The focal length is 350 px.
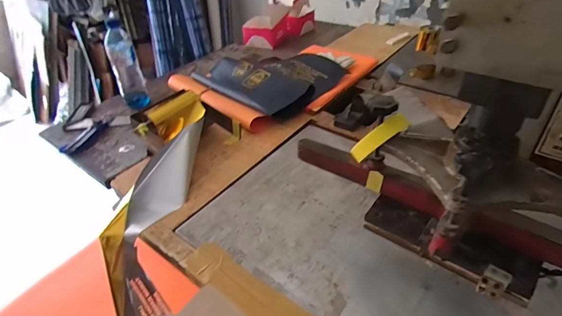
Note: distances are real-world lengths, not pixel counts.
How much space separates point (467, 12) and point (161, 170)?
1.878 feet

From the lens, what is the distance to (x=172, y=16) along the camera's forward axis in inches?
89.06

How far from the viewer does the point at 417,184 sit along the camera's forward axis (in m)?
0.469

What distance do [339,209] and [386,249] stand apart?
0.356 ft

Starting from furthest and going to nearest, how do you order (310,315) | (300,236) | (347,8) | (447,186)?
(347,8) > (300,236) > (310,315) > (447,186)

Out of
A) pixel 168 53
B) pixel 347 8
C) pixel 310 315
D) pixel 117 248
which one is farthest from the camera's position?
pixel 168 53

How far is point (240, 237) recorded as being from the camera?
1.917ft

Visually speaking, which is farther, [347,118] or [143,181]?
[347,118]

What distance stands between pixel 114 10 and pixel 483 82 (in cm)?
244.0

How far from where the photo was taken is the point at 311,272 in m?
0.525

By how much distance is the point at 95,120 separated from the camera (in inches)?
35.93

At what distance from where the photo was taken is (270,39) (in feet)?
4.252

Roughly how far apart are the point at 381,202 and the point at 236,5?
233.5 centimetres

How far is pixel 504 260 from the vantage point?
16.49 inches

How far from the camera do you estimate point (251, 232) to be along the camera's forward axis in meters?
0.593

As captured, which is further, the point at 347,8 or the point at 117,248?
the point at 347,8

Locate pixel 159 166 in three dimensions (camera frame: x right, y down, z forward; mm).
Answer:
(-238, 17, 683)

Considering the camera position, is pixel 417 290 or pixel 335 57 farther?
pixel 335 57

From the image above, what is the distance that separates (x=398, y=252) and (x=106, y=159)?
0.641 metres

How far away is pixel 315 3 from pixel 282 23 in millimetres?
958

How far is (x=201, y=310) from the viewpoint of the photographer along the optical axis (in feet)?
1.632

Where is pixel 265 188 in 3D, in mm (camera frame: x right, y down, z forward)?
(-31, 59, 675)

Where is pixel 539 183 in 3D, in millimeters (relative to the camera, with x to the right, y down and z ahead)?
(266, 27, 365)
